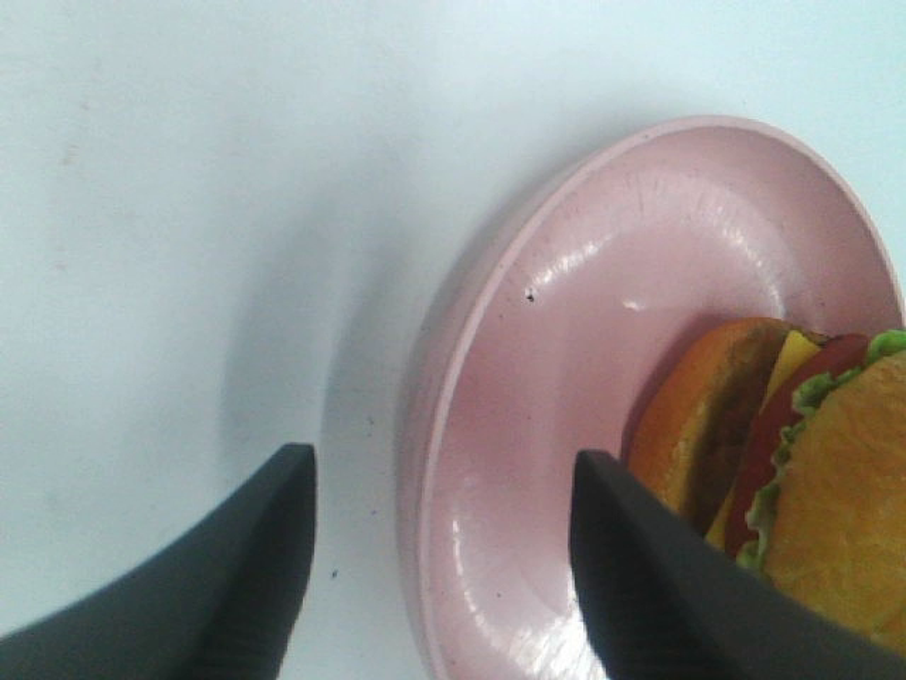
<question>My fingers vs the pink plate at (x=566, y=310): how far apart, left to right? Use cm.</question>
<answer>3.3 centimeters to the right</answer>
<question>What is the depth value of the pink plate at (x=566, y=310)? Use cm.</question>
<answer>Around 19.7 centimeters</answer>
